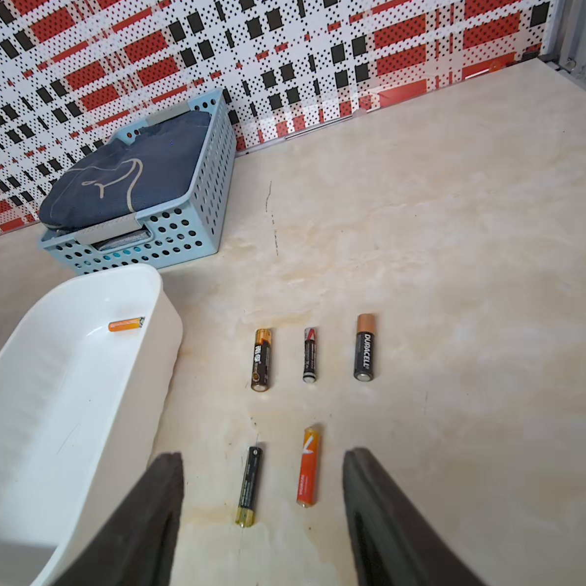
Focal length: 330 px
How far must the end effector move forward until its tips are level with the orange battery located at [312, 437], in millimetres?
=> 96 millimetres ahead.
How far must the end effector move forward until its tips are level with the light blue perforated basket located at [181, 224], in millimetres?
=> 294 millimetres ahead.
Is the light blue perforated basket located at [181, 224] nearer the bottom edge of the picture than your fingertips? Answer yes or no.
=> No.
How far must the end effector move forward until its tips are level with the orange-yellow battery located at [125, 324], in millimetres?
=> 240 millimetres ahead.
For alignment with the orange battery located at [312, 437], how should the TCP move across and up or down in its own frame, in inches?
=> Go 1.4 inches right and 3.8 inches down.
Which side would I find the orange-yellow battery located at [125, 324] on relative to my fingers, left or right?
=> Going by the photo, left.
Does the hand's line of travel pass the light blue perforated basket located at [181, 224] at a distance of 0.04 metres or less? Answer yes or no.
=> no
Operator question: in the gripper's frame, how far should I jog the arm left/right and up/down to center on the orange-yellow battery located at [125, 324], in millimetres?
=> It's 147 millimetres left and 105 millimetres down.
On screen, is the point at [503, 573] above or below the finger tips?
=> In the 2D image, the point at [503, 573] is below the finger tips.
